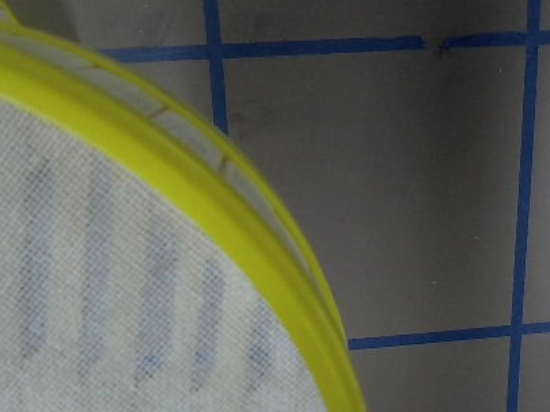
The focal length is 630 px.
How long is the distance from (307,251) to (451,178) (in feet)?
1.211

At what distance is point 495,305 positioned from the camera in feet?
1.688

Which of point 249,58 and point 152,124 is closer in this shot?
point 152,124

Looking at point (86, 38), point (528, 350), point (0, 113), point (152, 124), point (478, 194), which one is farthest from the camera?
point (528, 350)

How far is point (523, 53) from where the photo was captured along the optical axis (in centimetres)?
47.0

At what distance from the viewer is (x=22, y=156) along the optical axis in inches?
5.67

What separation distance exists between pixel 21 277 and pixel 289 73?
0.339 metres

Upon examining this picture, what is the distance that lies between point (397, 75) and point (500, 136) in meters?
0.096

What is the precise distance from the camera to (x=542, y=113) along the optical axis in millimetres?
480

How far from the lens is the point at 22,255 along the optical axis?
153mm

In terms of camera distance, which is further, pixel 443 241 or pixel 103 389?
pixel 443 241

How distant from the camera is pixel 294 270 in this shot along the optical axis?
12.1 centimetres

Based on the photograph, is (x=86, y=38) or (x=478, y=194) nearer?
(x=86, y=38)

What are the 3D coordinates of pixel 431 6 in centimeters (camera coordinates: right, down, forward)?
(11.4, -14.5, 45.9)

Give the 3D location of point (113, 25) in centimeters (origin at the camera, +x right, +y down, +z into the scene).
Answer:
(-11.2, -12.6, 45.3)

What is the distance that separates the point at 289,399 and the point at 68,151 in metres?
0.080

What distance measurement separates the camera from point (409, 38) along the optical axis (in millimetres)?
464

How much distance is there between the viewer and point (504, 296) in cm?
51.3

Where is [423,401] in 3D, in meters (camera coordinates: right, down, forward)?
(0.129, 0.171, 0.531)

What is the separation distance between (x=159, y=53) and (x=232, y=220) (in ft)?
1.206

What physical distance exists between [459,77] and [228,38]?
17.4 cm

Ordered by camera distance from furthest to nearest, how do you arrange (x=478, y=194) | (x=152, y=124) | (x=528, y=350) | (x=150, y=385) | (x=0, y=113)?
(x=528, y=350) → (x=478, y=194) → (x=150, y=385) → (x=0, y=113) → (x=152, y=124)

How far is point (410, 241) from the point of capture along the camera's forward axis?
0.498 metres
